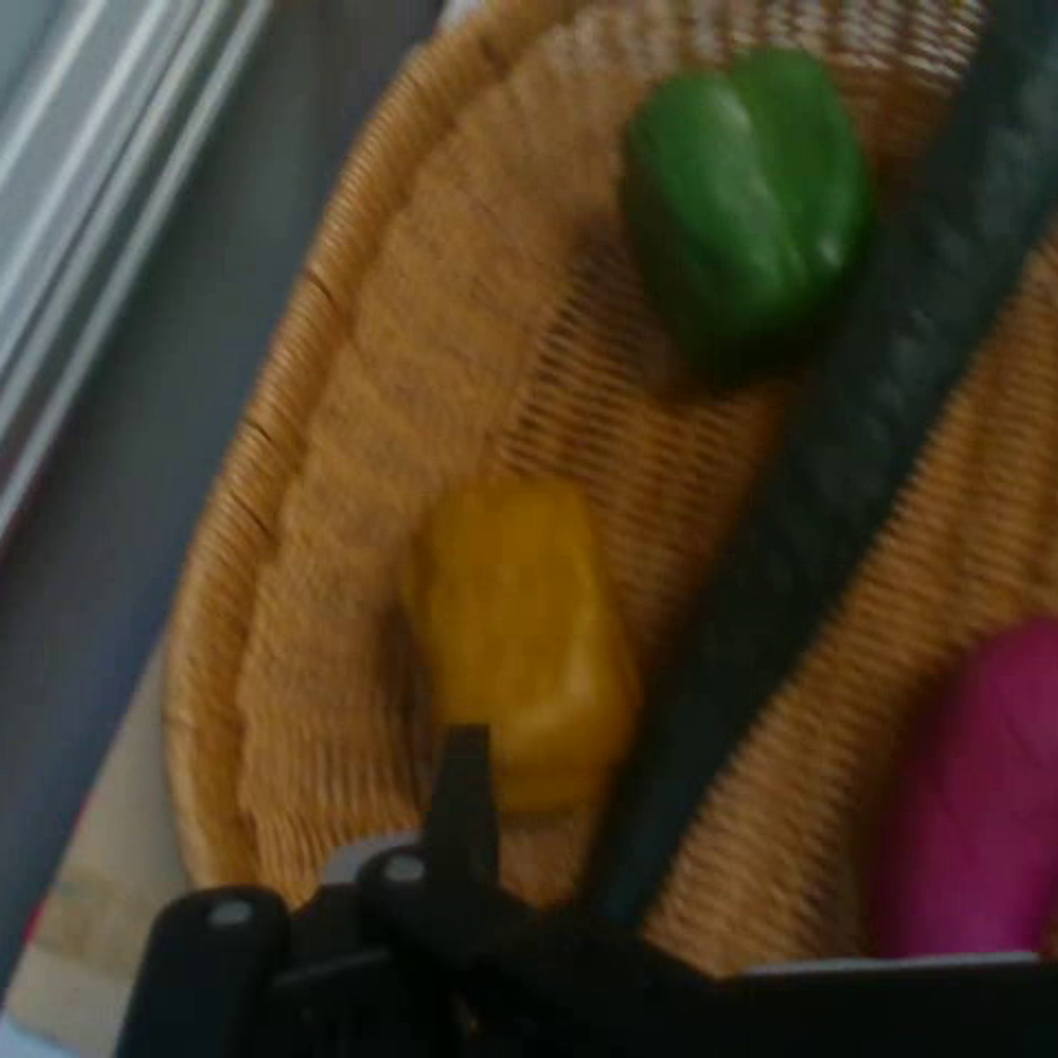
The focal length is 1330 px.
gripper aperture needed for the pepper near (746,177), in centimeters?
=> 6.8 centimetres
